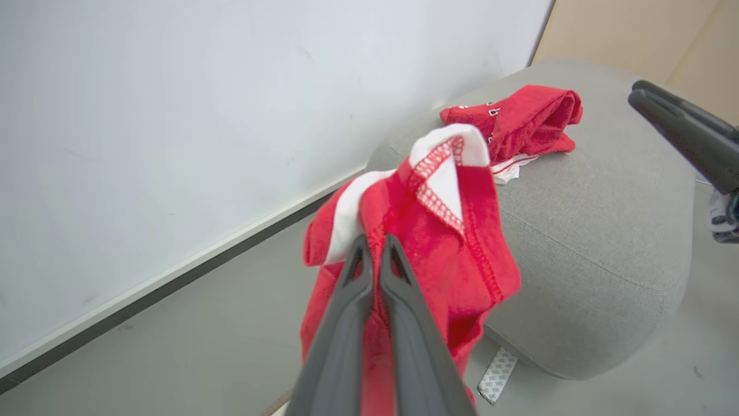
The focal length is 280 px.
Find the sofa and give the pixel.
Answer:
[607,202]

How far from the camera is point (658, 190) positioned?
0.44 meters

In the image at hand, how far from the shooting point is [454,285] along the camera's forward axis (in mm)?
108

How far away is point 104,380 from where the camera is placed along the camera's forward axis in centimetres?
50.9

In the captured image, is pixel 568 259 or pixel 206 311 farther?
pixel 206 311

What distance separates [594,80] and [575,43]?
651mm

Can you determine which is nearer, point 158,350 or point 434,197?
point 434,197

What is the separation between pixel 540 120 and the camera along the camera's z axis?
0.40m

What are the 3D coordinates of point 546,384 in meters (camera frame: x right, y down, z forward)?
(0.366, 0.337, 0.568)

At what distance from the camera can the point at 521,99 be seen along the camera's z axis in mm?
414

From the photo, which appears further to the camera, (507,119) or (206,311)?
(206,311)

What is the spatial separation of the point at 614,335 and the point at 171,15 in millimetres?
791

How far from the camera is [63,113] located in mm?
364

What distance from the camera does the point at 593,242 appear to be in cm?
38.9

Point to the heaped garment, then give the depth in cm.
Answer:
(520, 121), 39.4 cm

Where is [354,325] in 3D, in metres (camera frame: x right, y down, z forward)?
(-0.004, 0.026, 0.070)

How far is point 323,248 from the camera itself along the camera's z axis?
11.1cm

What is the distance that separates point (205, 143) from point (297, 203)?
29.9 centimetres

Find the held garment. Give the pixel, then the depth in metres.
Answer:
[462, 255], 0.111 metres

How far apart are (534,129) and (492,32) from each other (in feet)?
2.97
